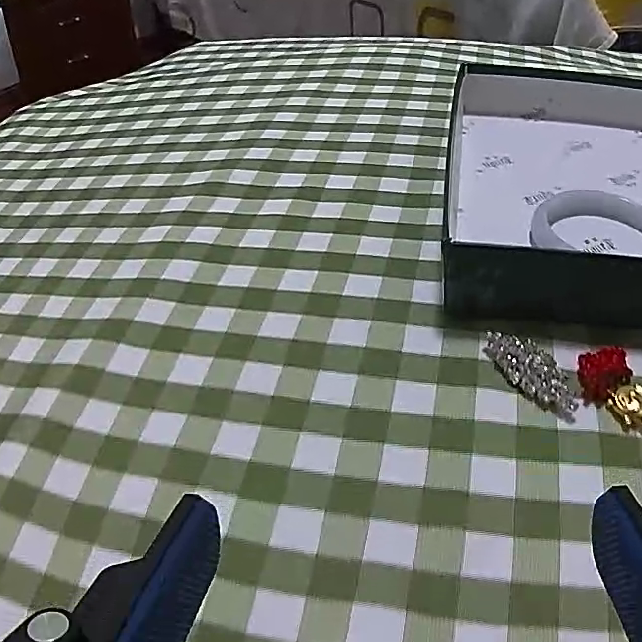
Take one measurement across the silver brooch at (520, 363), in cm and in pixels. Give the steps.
True size ~ 4.3 cm
Endpoints: (484, 337), (577, 403)
Size in the image = sqrt((577 - 484)**2 + (403 - 337)**2) = 114 px
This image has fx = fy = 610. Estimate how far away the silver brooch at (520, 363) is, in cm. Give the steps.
Distance = focal length * true size / size in the image = 610 * 4.3 / 114 = 23.0 cm
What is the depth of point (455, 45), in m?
0.507
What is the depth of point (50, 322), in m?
0.244
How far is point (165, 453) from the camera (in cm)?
19.5
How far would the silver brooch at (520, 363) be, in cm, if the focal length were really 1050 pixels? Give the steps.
Distance = focal length * true size / size in the image = 1050 * 4.3 / 114 = 39.6 cm
